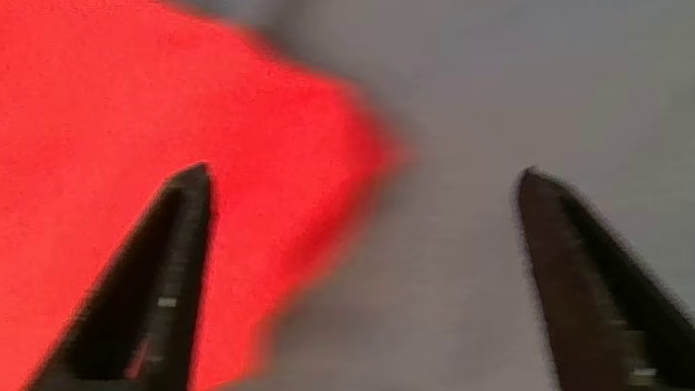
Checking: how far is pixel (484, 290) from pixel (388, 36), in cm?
Approximately 7.3 cm.
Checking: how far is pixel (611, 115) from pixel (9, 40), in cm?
Approximately 18.2 cm.
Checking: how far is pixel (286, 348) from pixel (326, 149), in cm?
Approximately 6.2 cm.
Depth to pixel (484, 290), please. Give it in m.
I'd estimate 0.173 m.
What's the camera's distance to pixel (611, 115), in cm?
I'd estimate 16.0 cm.
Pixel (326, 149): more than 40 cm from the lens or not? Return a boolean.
false
